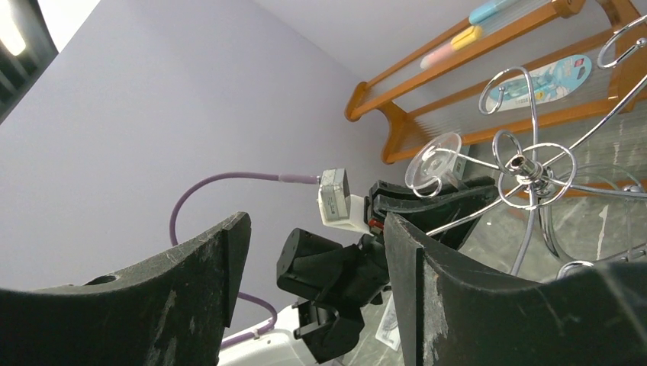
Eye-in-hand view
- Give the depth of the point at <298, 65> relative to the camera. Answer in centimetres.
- Depth: 88 centimetres.
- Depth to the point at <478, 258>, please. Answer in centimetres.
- Approximately 64 centimetres.
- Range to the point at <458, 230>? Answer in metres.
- About 0.33 metres.
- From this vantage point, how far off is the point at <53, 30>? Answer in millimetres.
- 1137 millimetres, roughly.
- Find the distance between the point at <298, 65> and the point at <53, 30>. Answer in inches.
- The distance is about 37 inches.
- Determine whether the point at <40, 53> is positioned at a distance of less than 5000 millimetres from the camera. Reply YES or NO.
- YES.
